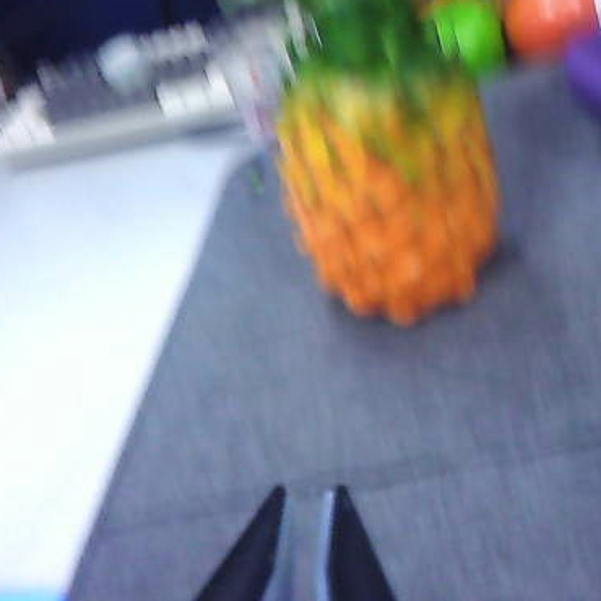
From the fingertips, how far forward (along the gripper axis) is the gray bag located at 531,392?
Estimated 6.1 inches.

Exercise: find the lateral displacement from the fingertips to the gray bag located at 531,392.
Looks like 2.7 inches right.

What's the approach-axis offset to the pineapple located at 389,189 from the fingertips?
The pineapple located at 389,189: 8.0 inches.

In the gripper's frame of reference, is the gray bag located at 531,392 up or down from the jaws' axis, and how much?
In the gripper frame, the vertical correction needed to align with the gray bag located at 531,392 is 5.4 inches down.

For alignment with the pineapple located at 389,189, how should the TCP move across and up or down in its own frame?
It's 0.4 inches right and 2.8 inches down in the gripper's frame.

